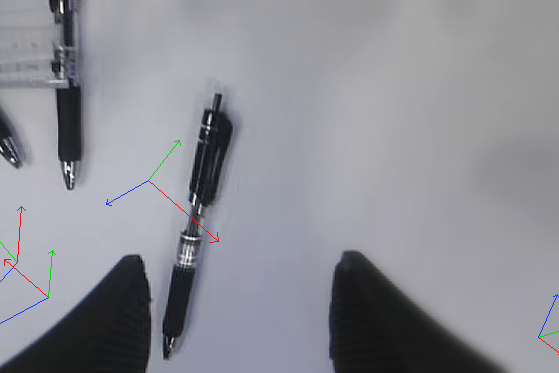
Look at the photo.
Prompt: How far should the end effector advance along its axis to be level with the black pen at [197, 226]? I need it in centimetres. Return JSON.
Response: {"estimate_cm": 13.4}

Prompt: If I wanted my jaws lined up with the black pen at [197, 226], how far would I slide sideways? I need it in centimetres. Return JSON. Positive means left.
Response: {"left_cm": 1.8}

